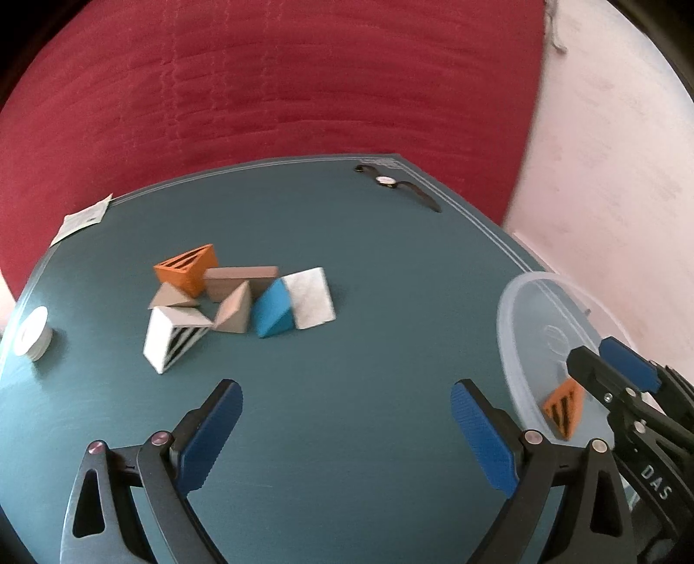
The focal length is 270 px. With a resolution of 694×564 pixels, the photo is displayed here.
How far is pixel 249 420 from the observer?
14.6cm

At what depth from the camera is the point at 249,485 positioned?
0.118m

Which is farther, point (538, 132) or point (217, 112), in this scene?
point (538, 132)

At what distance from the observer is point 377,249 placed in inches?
10.90

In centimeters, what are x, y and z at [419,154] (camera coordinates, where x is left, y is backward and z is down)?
(-17.3, -56.5, -36.9)

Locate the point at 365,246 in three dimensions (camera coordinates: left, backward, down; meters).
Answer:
(-0.018, -0.278, -0.062)

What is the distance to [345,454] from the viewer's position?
0.454 feet

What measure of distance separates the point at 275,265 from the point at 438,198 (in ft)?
0.959

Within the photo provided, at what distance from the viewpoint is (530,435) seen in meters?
0.066

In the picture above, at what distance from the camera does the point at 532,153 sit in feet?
2.082

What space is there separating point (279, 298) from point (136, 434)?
0.146 metres

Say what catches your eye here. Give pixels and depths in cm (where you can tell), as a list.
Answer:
- white round spool (32,334)
- paper slip (82,219)
- wristwatch (397,185): 39.5 cm
- teal mat (347,242): 27.9 cm

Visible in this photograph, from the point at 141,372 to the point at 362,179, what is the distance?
1.334 ft

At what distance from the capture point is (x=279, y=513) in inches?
4.32

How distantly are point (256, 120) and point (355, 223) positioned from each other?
1.104 feet

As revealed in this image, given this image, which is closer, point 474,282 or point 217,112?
point 474,282

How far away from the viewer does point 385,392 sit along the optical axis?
0.168 meters

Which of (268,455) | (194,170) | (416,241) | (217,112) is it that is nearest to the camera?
(268,455)
